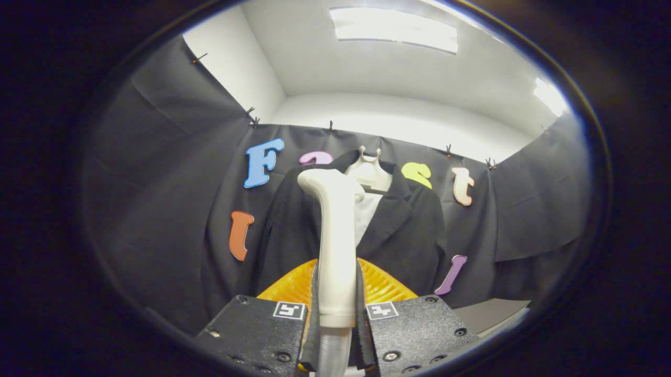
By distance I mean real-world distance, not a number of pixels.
1. dist the spot at pixel 215,146 to the spot at pixel 329,112?
about 119.6 cm
2. Distance of the spot at pixel 446,124 relative to the spot at pixel 301,196?
about 153.3 cm
3. How far into the scene is the spot at pixel 228,97, counting from the camera?
about 63.5 cm
4. Which of these is closer to the viewer: the spot at pixel 301,196 or the spot at pixel 446,124?
the spot at pixel 301,196
5. Ranking the spot at pixel 323,289 and the spot at pixel 215,146 by distance from the camera, which comes out farther?
the spot at pixel 215,146
